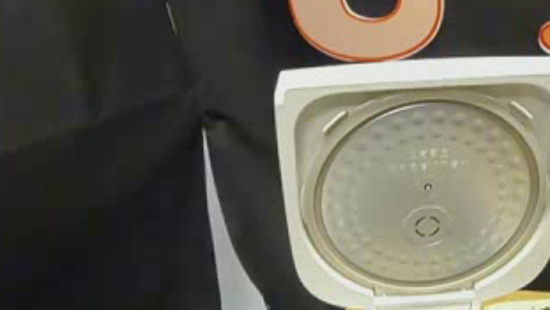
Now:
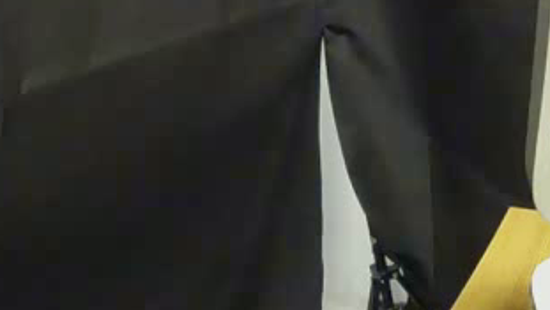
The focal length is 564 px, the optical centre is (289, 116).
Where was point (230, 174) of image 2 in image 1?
[108, 250]
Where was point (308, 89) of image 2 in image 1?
[189, 172]
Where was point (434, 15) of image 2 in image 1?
hidden
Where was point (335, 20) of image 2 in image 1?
[212, 107]
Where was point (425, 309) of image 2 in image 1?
out of view
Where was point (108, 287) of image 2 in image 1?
out of view
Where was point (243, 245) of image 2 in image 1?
out of view
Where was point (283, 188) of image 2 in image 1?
[169, 261]
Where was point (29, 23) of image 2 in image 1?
out of view
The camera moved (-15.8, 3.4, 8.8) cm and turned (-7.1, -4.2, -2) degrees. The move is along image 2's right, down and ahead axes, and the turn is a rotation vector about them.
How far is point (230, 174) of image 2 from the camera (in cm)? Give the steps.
Match in image 1: (108, 250)
Lens distortion: too large to triangulate
Estimated depth: about 87.7 cm
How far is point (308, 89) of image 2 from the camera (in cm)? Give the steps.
Match in image 1: (189, 172)
Lens distortion: too large to triangulate
Estimated depth: about 103.9 cm
